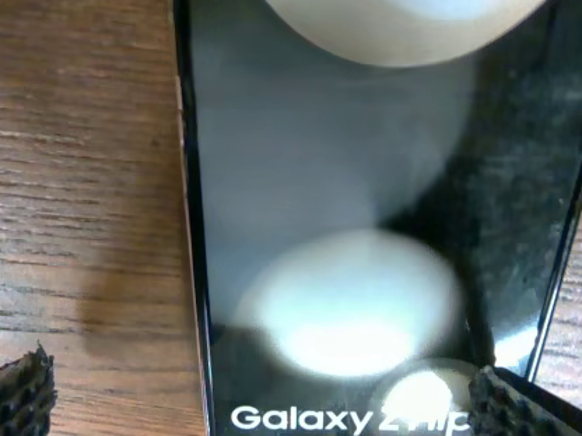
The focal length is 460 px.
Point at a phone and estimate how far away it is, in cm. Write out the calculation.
Position in the image: (389, 157)
Endpoints: (188, 219), (577, 219)
Span in the image = 577 - 188 = 389 px
True span ≈ 7.6 cm
Distance from the camera = focal length × true span / span in the image = 460 × 7.6 / 389 = 9.0 cm
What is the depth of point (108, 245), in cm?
9.5
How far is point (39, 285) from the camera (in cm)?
9.9
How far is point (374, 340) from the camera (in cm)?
9.6
